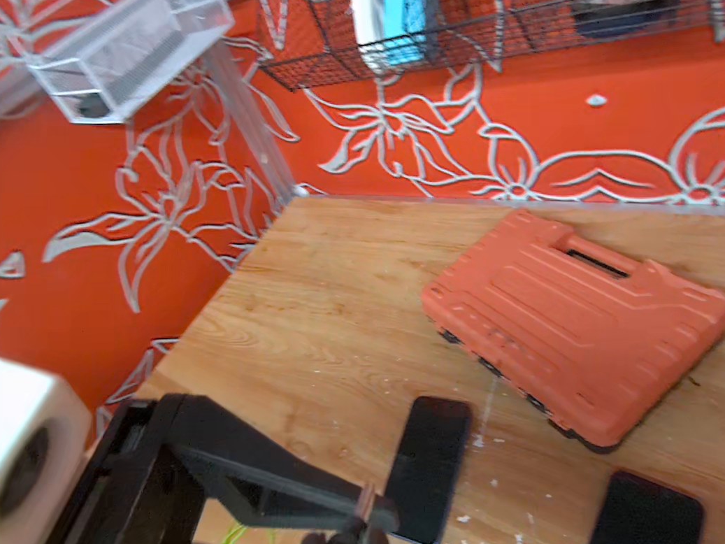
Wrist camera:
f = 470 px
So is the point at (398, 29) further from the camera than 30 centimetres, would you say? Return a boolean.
True
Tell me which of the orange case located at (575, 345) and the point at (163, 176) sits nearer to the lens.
The orange case located at (575, 345)
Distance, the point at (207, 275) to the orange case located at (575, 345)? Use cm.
68 centimetres
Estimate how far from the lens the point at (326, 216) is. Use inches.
36 inches
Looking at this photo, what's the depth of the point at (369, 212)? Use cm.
87 centimetres
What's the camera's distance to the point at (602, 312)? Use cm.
48 centimetres
